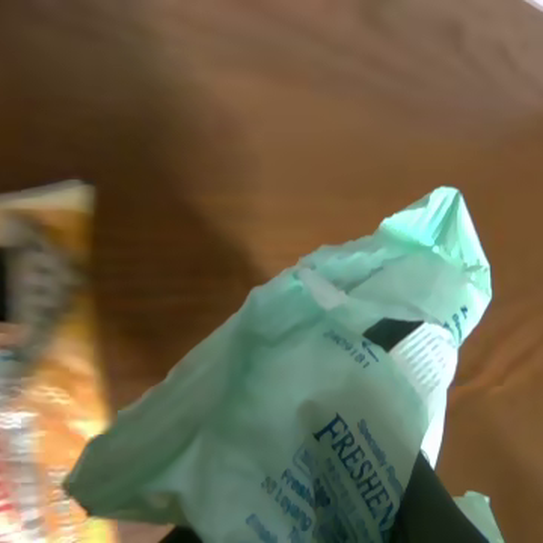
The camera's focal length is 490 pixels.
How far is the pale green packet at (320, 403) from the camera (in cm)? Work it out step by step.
Actual span ≈ 3.5 cm
Edge pixels: (237, 313), (401, 492)
Apparent span = sqrt((401 - 237)^2 + (492 - 313)^2) = 243 px
Depth = focal length * actual span / apparent span = 490 * 3.5 / 243 = 7.1 cm
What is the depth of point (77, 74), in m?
0.192
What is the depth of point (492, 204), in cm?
37.2
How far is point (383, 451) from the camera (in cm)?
6.2
